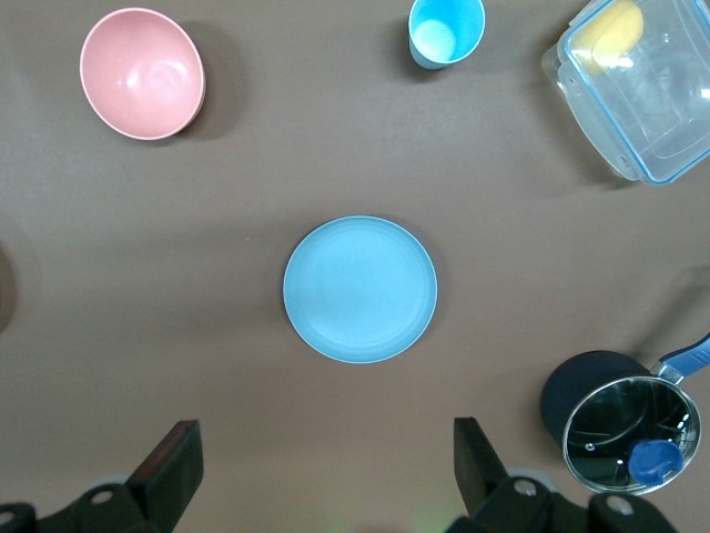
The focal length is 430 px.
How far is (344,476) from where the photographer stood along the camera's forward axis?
2.121 feet

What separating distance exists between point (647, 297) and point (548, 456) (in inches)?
10.73

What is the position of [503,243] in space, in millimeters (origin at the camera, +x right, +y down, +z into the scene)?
(192, -32, 567)

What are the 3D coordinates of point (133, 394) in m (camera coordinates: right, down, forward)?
(-0.327, 0.184, 0.621)

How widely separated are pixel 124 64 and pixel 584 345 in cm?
69.4

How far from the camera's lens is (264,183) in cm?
55.2

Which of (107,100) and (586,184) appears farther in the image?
(586,184)

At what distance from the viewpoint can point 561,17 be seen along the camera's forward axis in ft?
1.65

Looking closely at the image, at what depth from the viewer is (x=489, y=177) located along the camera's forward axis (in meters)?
0.55

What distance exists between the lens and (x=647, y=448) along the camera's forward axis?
0.51 m

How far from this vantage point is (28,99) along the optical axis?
0.53m

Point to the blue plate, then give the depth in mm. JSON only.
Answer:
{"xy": [361, 289], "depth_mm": 582}

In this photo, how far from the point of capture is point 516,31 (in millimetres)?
508

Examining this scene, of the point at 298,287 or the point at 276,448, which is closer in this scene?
the point at 298,287

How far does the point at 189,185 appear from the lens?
553mm

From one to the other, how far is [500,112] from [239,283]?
40.3 centimetres

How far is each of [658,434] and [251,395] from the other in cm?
55.1

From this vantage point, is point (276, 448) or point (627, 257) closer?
point (627, 257)
